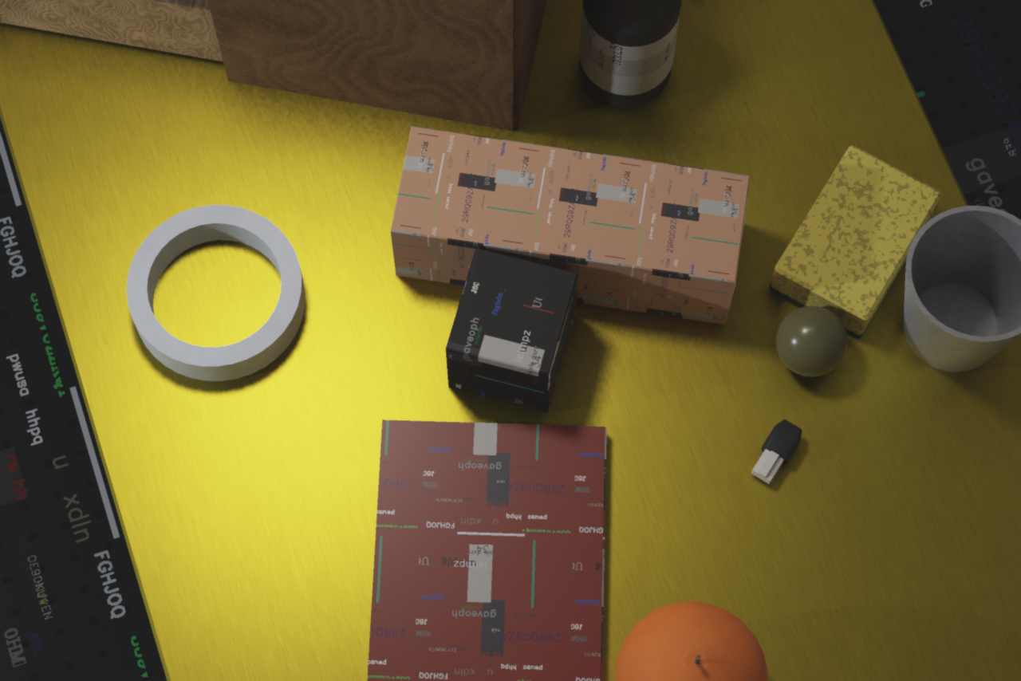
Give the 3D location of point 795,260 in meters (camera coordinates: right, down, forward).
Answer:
(0.161, -0.045, 1.253)

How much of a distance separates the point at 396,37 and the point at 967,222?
33.3cm

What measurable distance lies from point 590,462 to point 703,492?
66mm

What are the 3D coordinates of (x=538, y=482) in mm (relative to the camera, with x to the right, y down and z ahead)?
(16, 79, 1228)

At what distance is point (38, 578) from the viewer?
2072 millimetres

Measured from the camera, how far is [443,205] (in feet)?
4.036

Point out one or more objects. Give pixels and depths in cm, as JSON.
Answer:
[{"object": "box", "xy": [511, 329], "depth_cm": 120.5}, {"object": "cup", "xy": [963, 287], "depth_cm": 127.9}]

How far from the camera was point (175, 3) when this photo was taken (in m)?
1.273

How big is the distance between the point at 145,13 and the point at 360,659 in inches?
15.57

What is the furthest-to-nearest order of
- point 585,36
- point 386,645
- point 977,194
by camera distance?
point 977,194
point 585,36
point 386,645

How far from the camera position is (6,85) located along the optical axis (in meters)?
1.329

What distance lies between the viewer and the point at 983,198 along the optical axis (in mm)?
2213

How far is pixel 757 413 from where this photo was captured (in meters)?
1.255

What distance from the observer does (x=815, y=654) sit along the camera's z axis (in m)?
1.206

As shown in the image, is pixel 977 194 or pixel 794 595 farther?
pixel 977 194

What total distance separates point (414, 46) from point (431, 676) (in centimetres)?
34.9

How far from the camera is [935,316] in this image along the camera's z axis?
4.174 feet

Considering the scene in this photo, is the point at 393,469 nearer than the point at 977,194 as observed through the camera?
Yes
